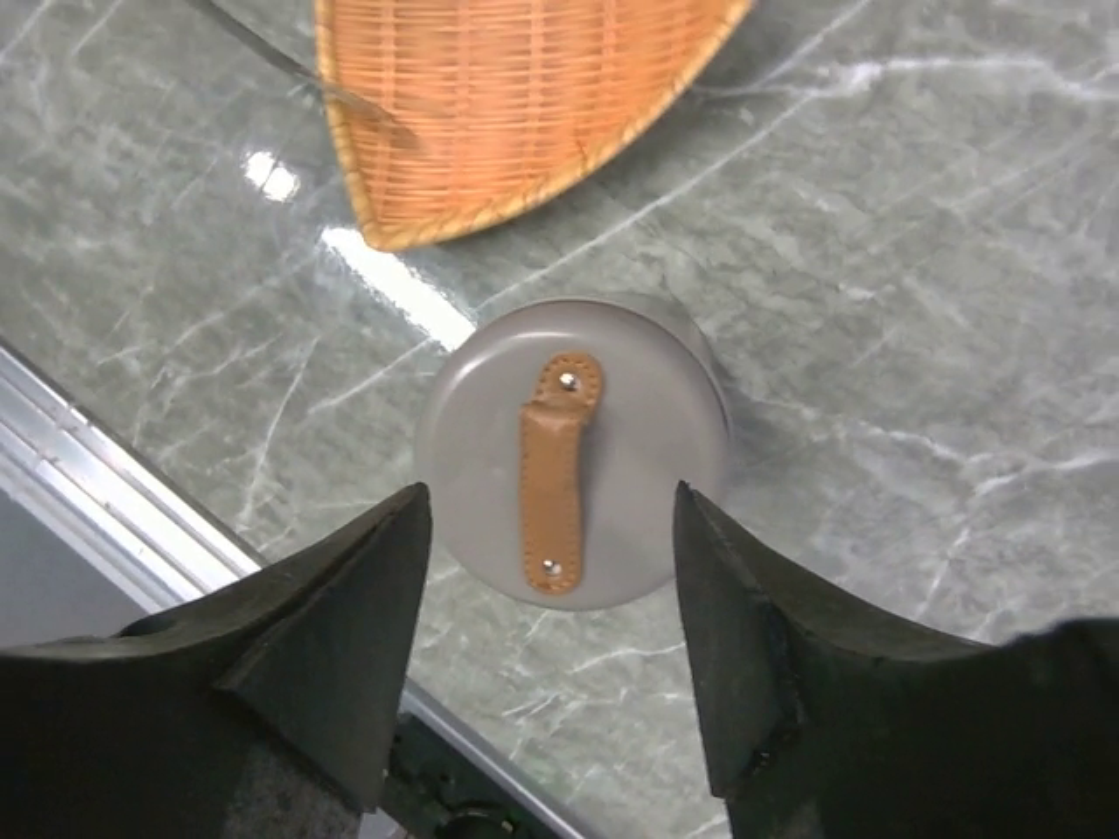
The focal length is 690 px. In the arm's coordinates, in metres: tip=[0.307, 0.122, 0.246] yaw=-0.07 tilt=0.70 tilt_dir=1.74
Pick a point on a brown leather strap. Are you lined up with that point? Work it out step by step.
Brown leather strap: pixel (569, 385)
Where the gripper would land, going straight down: (599, 433)
Error right in the image ≈ -0.010 m
Error up in the image ≈ 0.014 m
Image right, in the arm's axes = (cos(yaw), sin(yaw)) = (cos(-0.07), sin(-0.07)) = (0.998, -0.070)
Image up, in the arm's axes = (-sin(yaw), cos(yaw)) = (0.070, 0.998)
Move = error right * image right + error up * image up = -0.010 * (0.998, -0.070) + 0.014 * (0.070, 0.998) = (-0.009, 0.015) m
Goal = tip + move = (0.307, 0.122) + (-0.009, 0.015) = (0.298, 0.137) m
Distance to move = sqrt((-0.009)^2 + 0.015^2) = 0.017 m
Lined up (within 0.02 m)? 0.017 < 0.02, so yes
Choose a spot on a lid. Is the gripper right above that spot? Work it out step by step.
Lid: pixel (658, 432)
Where the gripper would land, going straight down: (599, 433)
Error right in the image ≈ 0.018 m
Error up in the image ≈ 0.000 m
Image right, in the arm's axes = (cos(yaw), sin(yaw)) = (cos(-0.07), sin(-0.07)) = (0.998, -0.070)
Image up, in the arm's axes = (-sin(yaw), cos(yaw)) = (0.070, 0.998)
Move = error right * image right + error up * image up = 0.018 * (0.998, -0.070) + 0.000 * (0.070, 0.998) = (0.018, -0.001) m
Goal = tip + move = (0.307, 0.122) + (0.018, -0.001) = (0.325, 0.121) m
Distance to move = sqrt(0.018^2 + (-0.001)^2) = 0.018 m
Lined up (within 0.02 m)? 0.018 < 0.02, so yes
